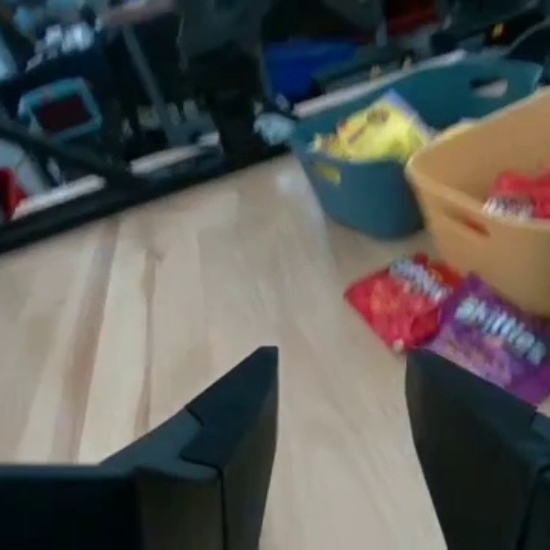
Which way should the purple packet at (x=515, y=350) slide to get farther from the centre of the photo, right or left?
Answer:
right
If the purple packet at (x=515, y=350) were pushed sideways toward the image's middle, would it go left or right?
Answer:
left
